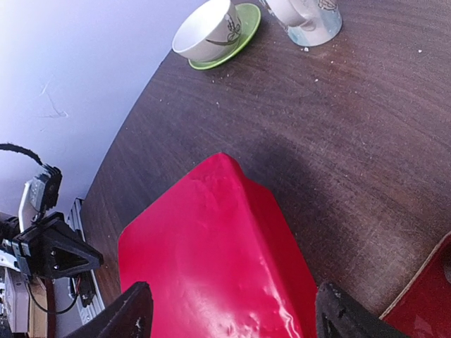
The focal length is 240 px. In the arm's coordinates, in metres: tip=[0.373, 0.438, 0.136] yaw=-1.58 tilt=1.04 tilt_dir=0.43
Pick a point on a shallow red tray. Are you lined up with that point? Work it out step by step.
Shallow red tray: at (213, 248)
Where the gripper would land, going straight down: (282, 289)
Error right in the image ≈ -0.048 m
Error up in the image ≈ 0.031 m
Image right, in the arm's axes = (cos(yaw), sin(yaw)) = (cos(-1.58), sin(-1.58)) = (-0.009, -1.000)
Image up, in the arm's axes = (-sin(yaw), cos(yaw)) = (1.000, -0.009)
Move = error right × image right + error up × image up = -0.048 × (-0.009, -1.000) + 0.031 × (1.000, -0.009) = (0.031, 0.048) m
Goal = tip + move = (0.373, 0.438) + (0.031, 0.048) = (0.404, 0.486) m
Length of the move = √(0.031² + 0.048²) = 0.057 m
Lined up (within 0.02 m)? 0.057 ≥ 0.02, so no
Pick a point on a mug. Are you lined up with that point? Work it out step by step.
Mug: at (313, 32)
Where the gripper would land, going straight down: (282, 289)
Error right in the image ≈ 0.062 m
Error up in the image ≈ 0.250 m
Image right, in the arm's axes = (cos(yaw), sin(yaw)) = (cos(-1.58), sin(-1.58)) = (-0.009, -1.000)
Image up, in the arm's axes = (-sin(yaw), cos(yaw)) = (1.000, -0.009)
Move = error right × image right + error up × image up = 0.062 × (-0.009, -1.000) + 0.250 × (1.000, -0.009) = (0.249, -0.064) m
Goal = tip + move = (0.373, 0.438) + (0.249, -0.064) = (0.622, 0.374) m
Length of the move = √(0.249² + (-0.064)²) = 0.257 m
Lined up (within 0.02 m)? 0.257 ≥ 0.02, so no
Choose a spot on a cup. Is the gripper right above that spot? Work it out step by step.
Cup: at (208, 34)
Where the gripper would land, going straight down: (282, 289)
Error right in the image ≈ -0.058 m
Error up in the image ≈ 0.290 m
Image right, in the arm's axes = (cos(yaw), sin(yaw)) = (cos(-1.58), sin(-1.58)) = (-0.009, -1.000)
Image up, in the arm's axes = (-sin(yaw), cos(yaw)) = (1.000, -0.009)
Move = error right × image right + error up × image up = -0.058 × (-0.009, -1.000) + 0.290 × (1.000, -0.009) = (0.291, 0.055) m
Goal = tip + move = (0.373, 0.438) + (0.291, 0.055) = (0.664, 0.493) m
Length of the move = √(0.291² + 0.055²) = 0.296 m
Lined up (within 0.02 m)? 0.296 ≥ 0.02, so no
